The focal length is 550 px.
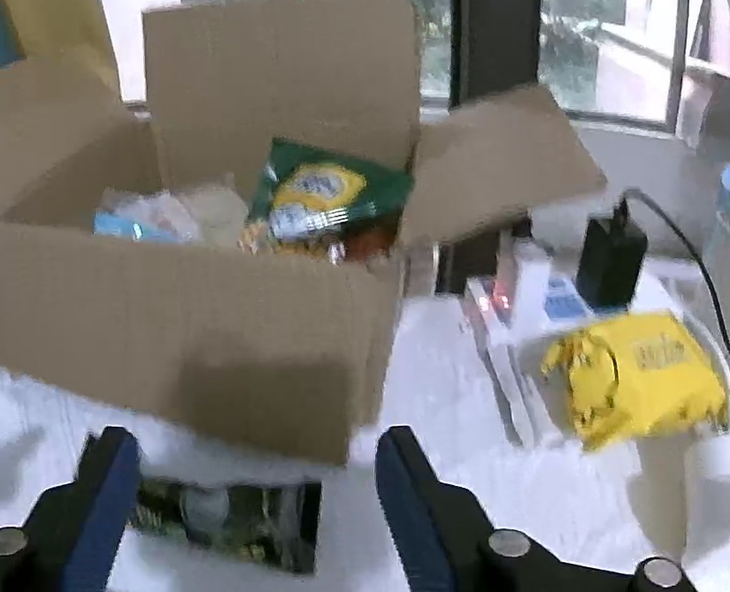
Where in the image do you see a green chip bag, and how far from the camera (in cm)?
[326,188], 33.9 cm

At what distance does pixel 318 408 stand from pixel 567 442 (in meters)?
0.170

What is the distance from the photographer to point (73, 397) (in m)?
0.349

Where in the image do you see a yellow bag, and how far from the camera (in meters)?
(634, 375), 0.290 meters

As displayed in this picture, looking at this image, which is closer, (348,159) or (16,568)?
(16,568)

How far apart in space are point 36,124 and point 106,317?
20.9 cm

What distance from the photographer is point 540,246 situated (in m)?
0.375

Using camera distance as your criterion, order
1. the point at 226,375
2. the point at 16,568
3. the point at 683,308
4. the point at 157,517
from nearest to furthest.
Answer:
the point at 16,568 → the point at 157,517 → the point at 226,375 → the point at 683,308

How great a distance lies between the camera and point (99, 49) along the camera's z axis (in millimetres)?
442

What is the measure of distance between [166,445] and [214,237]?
0.152 m

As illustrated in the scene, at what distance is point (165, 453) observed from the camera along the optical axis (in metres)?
0.318

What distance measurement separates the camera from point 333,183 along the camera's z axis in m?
0.340

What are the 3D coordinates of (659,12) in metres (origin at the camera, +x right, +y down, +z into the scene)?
(1.200, -1.060, 1.687)

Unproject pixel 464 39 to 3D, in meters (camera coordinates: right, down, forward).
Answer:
(0.096, -0.223, 0.439)

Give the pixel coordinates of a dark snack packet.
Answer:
[227, 512]

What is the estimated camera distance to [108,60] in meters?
0.451

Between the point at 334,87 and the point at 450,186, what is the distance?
0.664 feet

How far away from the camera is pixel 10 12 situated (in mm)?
362

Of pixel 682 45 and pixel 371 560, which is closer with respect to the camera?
pixel 371 560

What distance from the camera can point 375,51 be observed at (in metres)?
0.437

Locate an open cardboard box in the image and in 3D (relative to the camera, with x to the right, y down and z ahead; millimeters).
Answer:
[194,335], at (-93, 22, 288)
